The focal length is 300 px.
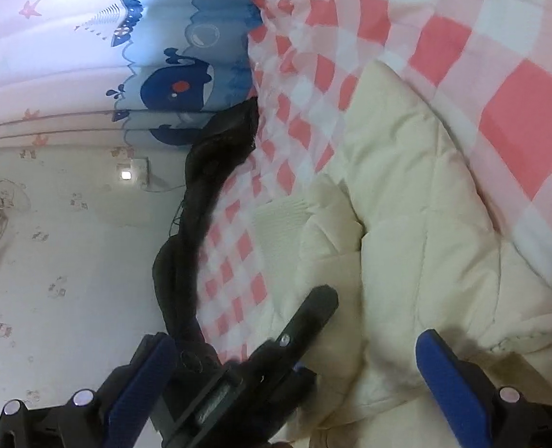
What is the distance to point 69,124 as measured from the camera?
820mm

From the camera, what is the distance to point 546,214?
0.092 m

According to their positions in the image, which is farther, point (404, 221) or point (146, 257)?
point (146, 257)

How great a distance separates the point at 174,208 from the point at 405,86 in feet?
3.926

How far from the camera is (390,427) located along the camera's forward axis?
0.467 ft

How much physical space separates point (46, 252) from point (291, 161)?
127.8 cm

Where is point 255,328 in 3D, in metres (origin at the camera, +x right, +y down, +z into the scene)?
(-0.048, 0.228, 0.620)

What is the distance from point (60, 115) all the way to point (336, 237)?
1.081 meters

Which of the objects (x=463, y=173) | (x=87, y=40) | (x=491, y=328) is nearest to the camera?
(x=491, y=328)

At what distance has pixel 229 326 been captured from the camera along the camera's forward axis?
0.724 m

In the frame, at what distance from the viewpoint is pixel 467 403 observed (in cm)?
6.0

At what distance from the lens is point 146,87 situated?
81.0cm

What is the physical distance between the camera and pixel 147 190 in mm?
1182

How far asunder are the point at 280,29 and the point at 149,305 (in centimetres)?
103.2

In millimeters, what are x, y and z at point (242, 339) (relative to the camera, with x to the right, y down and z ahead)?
(-83, 273, 662)

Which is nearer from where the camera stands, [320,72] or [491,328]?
[491,328]

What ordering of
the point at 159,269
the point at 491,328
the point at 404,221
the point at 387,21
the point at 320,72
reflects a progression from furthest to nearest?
1. the point at 159,269
2. the point at 320,72
3. the point at 387,21
4. the point at 404,221
5. the point at 491,328

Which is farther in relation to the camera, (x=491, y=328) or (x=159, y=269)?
(x=159, y=269)

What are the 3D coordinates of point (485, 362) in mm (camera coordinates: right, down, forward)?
(95, 61, 99)

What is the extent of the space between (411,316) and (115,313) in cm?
115.1

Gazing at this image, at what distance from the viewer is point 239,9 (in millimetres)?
689

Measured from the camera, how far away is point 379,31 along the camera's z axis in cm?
24.0

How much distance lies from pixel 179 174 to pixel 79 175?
488 millimetres
